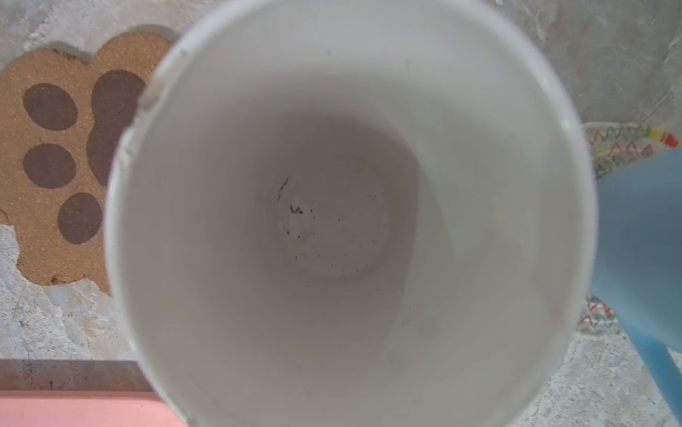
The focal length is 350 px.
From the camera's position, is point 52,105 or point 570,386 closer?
point 52,105

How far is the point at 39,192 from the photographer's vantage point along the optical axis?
0.163m

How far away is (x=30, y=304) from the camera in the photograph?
171 millimetres

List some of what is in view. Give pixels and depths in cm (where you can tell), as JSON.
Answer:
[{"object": "patterned pale coaster", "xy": [624, 150], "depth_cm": 18.4}, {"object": "flowered blue cup", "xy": [346, 220]}]

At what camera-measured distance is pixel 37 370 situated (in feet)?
0.567

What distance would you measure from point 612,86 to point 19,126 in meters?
0.294

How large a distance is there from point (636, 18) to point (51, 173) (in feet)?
0.979

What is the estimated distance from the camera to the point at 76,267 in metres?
0.167

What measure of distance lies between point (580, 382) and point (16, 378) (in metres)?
0.307

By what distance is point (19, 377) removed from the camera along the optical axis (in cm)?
17.2

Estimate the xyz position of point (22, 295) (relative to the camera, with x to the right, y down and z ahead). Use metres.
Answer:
(-0.166, 0.040, 0.170)

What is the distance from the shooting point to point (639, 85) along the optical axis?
18.9 centimetres

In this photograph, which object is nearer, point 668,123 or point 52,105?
point 52,105

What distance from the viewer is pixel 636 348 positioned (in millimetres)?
161

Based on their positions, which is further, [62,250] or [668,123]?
[668,123]

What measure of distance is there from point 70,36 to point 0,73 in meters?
0.035

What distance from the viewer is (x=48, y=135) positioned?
6.39 inches

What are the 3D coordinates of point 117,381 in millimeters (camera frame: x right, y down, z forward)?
(-121, 84, 176)
